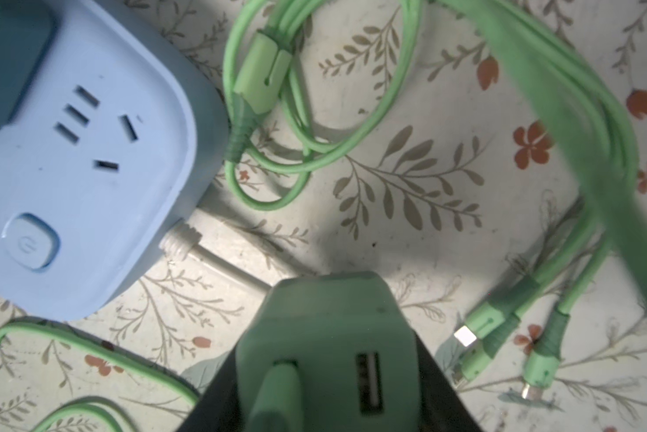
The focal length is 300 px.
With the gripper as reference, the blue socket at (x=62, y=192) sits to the left.
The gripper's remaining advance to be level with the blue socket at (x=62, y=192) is 2.2 cm.
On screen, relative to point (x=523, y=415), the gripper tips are higher.
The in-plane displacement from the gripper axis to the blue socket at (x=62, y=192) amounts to 8.6 cm left and 4.0 cm up.
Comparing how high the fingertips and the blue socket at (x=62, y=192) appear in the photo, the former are lower.
